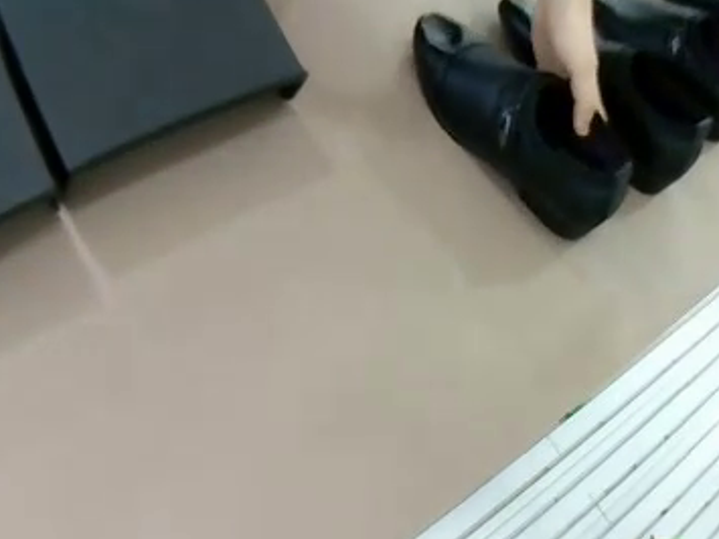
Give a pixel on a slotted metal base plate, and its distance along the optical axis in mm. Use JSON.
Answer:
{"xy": [590, 479], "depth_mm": 713}

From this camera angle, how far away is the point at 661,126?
2.160ft

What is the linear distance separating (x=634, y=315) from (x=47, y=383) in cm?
50.8

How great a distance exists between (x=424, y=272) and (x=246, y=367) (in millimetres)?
172

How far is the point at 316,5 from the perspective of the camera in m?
0.731

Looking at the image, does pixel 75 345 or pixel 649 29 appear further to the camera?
pixel 649 29

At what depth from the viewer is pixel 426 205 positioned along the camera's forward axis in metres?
0.649

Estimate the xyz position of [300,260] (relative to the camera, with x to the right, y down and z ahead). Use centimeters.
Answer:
(-4.7, -0.8, 59.3)

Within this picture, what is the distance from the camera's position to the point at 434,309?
60.2 centimetres

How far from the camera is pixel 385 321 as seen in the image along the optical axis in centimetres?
58.7

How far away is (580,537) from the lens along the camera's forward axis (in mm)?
681

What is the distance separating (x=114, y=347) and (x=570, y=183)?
39.3cm

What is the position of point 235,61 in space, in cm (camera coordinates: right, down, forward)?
(-10.2, -17.0, 58.2)

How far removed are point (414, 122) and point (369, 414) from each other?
28.9 cm

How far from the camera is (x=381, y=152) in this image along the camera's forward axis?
0.663 metres

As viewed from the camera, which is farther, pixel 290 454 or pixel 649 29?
pixel 649 29

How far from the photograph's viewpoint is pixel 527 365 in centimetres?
59.9

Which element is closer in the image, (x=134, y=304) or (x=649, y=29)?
(x=134, y=304)
